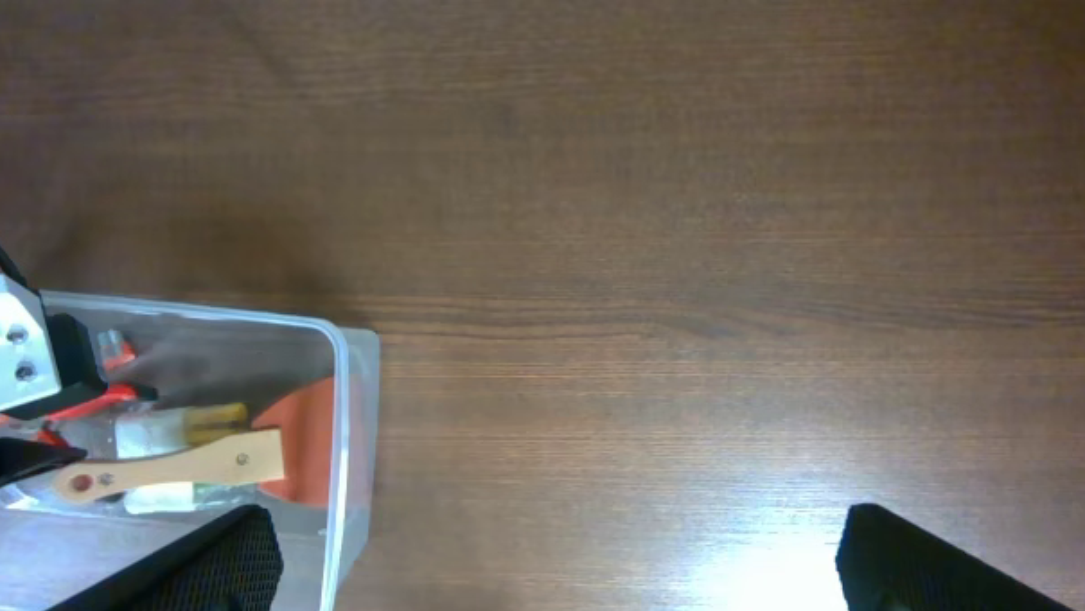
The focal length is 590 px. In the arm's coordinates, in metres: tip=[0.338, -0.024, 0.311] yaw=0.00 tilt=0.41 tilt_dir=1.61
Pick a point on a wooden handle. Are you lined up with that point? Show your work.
Wooden handle: pixel (241, 459)
Going straight down, the gripper lands at: (559, 361)
Error right in the picture ≈ -0.214 m
Error up in the picture ≈ -0.065 m
Picture right, in the arm's axes = (cos(yaw), sin(yaw)) = (cos(0.00), sin(0.00)) = (1.000, 0.000)
Picture up, in the arm's axes = (-sin(yaw), cos(yaw)) = (0.000, 1.000)
Move = error right · picture right + error up · picture up = -0.214 · (1.000, 0.000) + (-0.065) · (0.000, 1.000) = (-0.214, -0.065) m
New position = tip + move = (0.338, -0.024) + (-0.214, -0.065) = (0.124, -0.089) m
Distance to move = √((-0.214)² + (-0.065)²) = 0.224 m
Lined up (within 0.02 m)? 0.224 ≥ 0.02, so no
